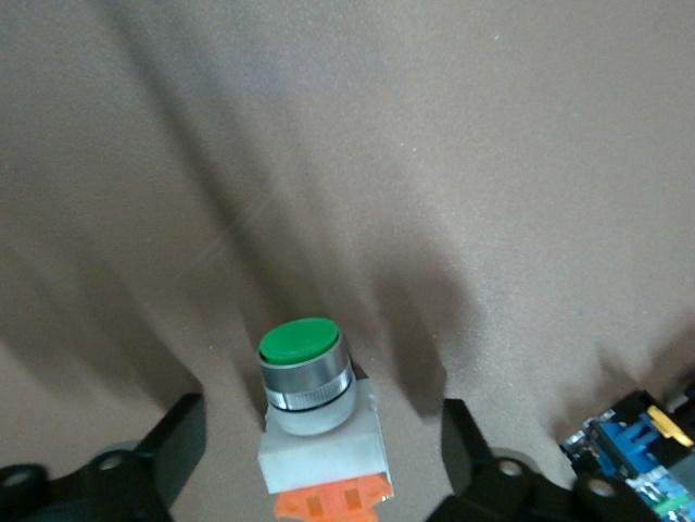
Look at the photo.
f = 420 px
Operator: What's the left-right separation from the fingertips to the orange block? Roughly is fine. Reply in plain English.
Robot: Approximately 0.01 m right.
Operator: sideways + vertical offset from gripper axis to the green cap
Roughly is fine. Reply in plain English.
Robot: 0.01 m left and 0.04 m up to line up with the green cap.
